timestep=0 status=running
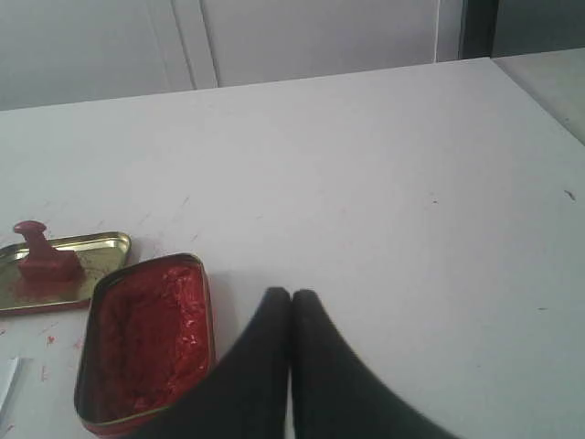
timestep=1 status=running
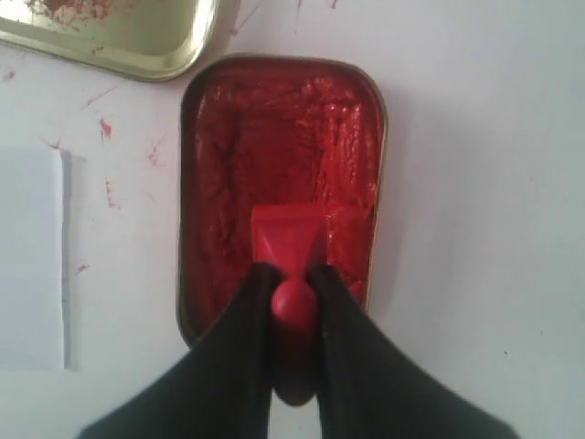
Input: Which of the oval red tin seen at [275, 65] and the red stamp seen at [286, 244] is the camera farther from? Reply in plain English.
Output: Between the red stamp seen at [286, 244] and the oval red tin seen at [275, 65], the one that lies farther from the camera is the oval red tin.
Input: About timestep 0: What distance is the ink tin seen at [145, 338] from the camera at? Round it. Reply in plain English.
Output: Measured from the camera, the ink tin seen at [145, 338] is 0.32 metres away.
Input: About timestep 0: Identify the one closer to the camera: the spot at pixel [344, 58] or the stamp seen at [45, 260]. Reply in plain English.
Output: Of the spot at pixel [344, 58] and the stamp seen at [45, 260], the shallower in depth is the stamp seen at [45, 260].
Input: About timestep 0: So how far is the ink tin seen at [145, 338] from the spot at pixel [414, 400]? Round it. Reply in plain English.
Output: The segment joining the ink tin seen at [145, 338] and the spot at pixel [414, 400] has a length of 0.19 metres.
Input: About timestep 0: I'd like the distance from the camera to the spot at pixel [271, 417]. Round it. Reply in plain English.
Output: Looking through the camera, the spot at pixel [271, 417] is about 0.07 metres away.
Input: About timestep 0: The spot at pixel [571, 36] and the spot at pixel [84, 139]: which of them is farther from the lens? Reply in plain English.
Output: As for the spot at pixel [571, 36] and the spot at pixel [84, 139], the farther away is the spot at pixel [571, 36].
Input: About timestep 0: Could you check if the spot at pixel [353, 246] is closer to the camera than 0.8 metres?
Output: yes
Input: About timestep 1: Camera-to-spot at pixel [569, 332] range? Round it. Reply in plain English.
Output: The distance between the camera and the spot at pixel [569, 332] comes out to 0.22 metres.
